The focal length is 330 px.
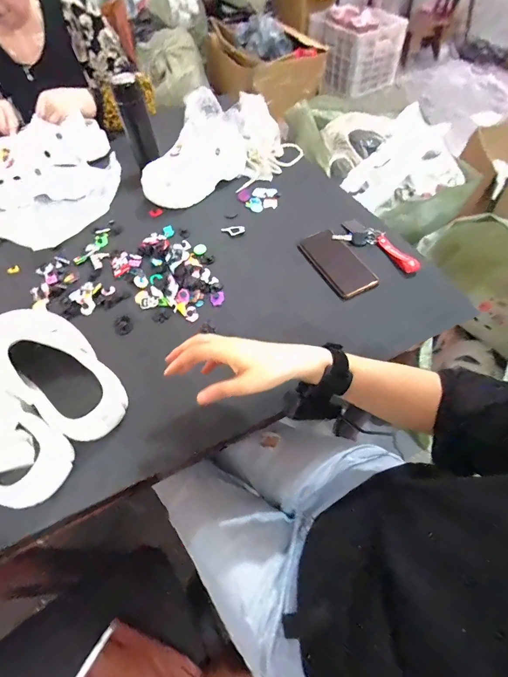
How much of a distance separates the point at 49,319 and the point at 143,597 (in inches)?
20.84

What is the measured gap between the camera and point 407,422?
416 mm

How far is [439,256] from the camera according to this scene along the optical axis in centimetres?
86.0

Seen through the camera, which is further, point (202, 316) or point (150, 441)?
point (202, 316)

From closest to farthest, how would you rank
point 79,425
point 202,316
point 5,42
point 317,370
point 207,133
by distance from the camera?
point 317,370 → point 79,425 → point 202,316 → point 207,133 → point 5,42

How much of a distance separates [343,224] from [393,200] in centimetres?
30.9

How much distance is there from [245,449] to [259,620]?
250 mm

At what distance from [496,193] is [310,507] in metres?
1.582

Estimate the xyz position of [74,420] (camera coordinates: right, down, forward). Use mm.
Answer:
(-234, 107, 430)

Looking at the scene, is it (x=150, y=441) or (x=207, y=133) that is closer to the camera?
(x=150, y=441)

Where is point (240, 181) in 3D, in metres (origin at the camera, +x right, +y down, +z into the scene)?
(-0.031, -0.360, 0.756)

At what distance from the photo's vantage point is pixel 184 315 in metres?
0.558

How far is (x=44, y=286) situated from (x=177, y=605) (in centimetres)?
64.8

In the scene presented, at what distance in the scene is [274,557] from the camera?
1.601 ft

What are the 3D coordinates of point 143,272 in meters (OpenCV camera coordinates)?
(-0.206, -0.123, 0.615)

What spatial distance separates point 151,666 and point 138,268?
0.697m

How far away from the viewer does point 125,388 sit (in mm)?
493

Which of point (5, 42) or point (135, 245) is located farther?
point (5, 42)

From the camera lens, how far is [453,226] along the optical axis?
0.687 metres

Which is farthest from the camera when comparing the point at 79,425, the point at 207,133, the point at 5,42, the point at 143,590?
the point at 5,42

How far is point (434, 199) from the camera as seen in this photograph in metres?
0.792

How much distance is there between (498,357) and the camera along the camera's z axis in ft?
2.718

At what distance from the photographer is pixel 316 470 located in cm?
58.3
